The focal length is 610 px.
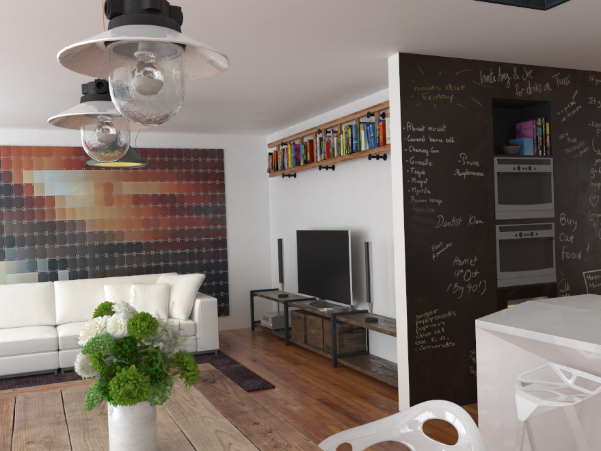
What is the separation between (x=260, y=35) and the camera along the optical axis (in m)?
3.70

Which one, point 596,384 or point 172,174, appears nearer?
point 596,384

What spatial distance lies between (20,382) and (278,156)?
3649mm

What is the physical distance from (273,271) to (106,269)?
2104 mm

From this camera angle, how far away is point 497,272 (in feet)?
14.8

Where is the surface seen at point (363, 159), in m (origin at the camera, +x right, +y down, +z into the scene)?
(0.60, -0.62, 5.74)

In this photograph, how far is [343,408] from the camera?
4410mm

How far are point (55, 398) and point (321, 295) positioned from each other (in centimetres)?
410

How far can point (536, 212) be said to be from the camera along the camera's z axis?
15.2 ft

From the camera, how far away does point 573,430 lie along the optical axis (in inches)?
83.2

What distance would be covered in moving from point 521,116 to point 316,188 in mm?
2417

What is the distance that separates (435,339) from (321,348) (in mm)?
1975

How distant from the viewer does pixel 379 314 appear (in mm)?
5557

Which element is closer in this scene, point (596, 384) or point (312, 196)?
point (596, 384)

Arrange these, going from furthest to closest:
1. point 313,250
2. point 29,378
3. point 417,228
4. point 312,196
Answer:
1. point 312,196
2. point 313,250
3. point 29,378
4. point 417,228

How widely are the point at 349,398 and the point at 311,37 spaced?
8.71 ft

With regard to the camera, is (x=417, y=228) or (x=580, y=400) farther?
(x=417, y=228)

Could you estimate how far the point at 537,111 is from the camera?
4.84 metres

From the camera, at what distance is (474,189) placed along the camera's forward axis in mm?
4422

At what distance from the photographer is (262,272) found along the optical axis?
801cm

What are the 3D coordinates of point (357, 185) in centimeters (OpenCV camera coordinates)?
(55, -39, 585)

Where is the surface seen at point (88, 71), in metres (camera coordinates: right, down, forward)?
(-0.50, -0.36, 1.44)

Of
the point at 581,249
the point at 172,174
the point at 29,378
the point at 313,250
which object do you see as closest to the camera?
the point at 581,249
